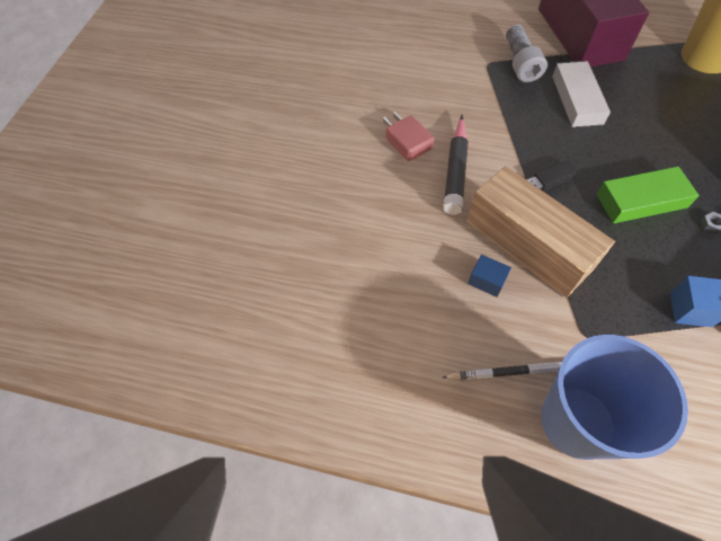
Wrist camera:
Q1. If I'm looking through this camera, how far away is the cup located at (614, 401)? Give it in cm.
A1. 35.8

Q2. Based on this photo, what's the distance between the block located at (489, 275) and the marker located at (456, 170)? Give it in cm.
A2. 11.1

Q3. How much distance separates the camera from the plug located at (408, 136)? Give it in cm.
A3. 48.5

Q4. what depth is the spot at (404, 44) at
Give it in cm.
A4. 57.6

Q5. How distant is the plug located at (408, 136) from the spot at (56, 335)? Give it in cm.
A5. 35.1

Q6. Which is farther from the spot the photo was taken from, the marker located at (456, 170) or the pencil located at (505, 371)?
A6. marker

